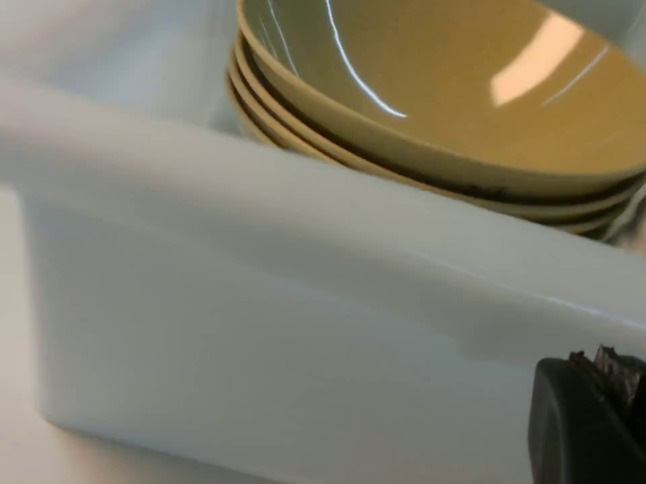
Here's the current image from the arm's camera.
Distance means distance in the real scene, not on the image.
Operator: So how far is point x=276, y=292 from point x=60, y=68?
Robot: about 3 inches
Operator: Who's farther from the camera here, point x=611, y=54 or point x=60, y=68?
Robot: point x=611, y=54
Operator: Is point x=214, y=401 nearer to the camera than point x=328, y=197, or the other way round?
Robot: point x=328, y=197
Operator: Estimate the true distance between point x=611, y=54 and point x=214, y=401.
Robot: about 12 inches
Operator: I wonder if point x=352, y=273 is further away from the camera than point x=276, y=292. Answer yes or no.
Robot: no
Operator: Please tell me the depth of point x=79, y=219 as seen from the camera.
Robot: about 6 inches
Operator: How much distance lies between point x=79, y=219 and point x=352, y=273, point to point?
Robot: about 3 inches
